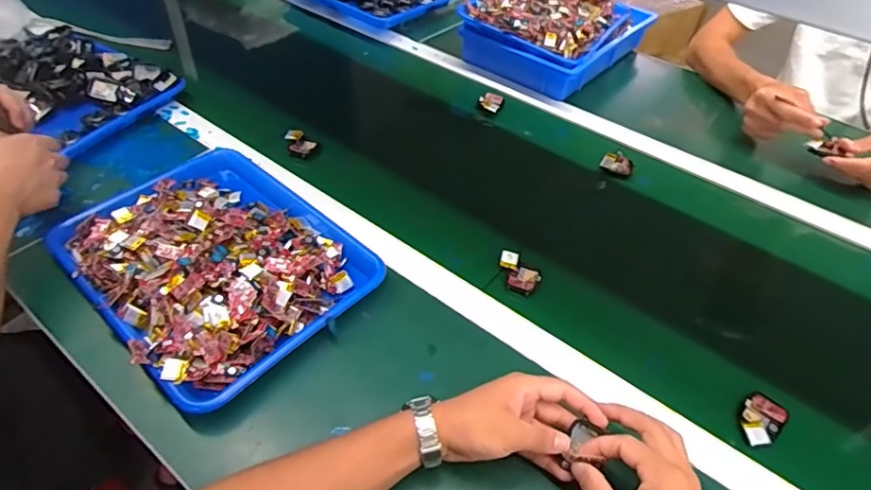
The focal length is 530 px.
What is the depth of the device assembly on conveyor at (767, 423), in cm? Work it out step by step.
Endpoints: (776, 402), (750, 446)
True span ≈ 4.9 cm
Span in the image = √((776 − 750)² + (446 − 402)²) = 51 px
Depth = focal length × true span / span in the image = 530 × 4.9 / 51 = 50.9 cm
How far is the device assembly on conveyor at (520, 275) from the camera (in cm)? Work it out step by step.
Endpoints: (500, 253), (538, 285)
True span ≈ 5.9 cm
Span in the image = √((538 − 500)² + (285 − 253)²) = 50 px
Depth = focal length × true span / span in the image = 530 × 5.9 / 50 = 62.5 cm
